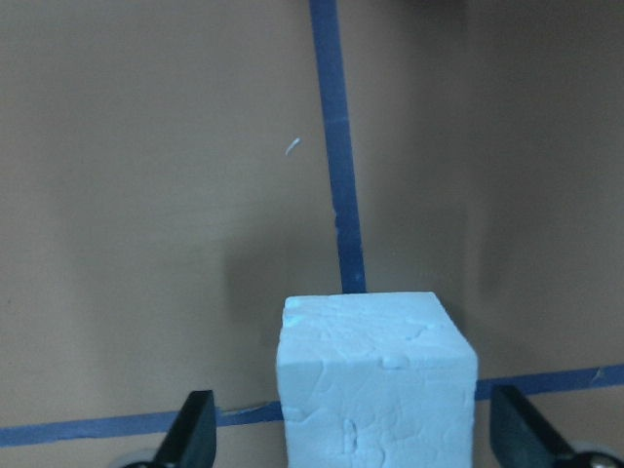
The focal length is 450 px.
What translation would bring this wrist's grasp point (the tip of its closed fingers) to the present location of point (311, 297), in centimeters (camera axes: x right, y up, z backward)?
(-1.4, 3.2, -2.5)

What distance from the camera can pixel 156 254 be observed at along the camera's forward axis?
18.7 cm

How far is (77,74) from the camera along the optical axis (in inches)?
6.78

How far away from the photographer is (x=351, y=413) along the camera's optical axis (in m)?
0.135

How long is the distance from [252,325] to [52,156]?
10.5cm

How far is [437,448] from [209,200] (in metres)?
0.120

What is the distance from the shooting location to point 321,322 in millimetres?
161

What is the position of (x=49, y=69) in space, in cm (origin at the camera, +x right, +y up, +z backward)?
(-10.1, 6.3, -17.2)

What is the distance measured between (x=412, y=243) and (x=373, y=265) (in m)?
0.018

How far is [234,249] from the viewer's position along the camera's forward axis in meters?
0.186

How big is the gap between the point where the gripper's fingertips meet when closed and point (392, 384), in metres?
0.032

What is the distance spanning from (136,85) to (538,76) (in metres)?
0.152

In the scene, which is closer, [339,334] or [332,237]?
[339,334]

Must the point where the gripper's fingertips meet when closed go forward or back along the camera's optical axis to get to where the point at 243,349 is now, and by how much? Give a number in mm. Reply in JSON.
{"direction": "forward", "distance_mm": 35}

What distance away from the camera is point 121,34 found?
0.555ft

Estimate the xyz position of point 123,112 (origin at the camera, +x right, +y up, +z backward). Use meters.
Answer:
(-0.074, 0.048, -0.175)

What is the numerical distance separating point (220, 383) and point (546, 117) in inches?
6.79

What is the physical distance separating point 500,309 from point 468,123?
0.078 metres

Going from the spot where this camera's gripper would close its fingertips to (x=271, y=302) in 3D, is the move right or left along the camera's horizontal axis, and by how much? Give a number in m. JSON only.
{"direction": "left", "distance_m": 0.031}

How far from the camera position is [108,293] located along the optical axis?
0.625 ft

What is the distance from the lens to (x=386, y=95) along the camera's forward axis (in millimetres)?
172

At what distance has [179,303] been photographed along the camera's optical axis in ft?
0.626

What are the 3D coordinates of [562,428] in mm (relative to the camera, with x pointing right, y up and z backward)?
(110, -86, -201)

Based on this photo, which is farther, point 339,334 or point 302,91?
point 302,91
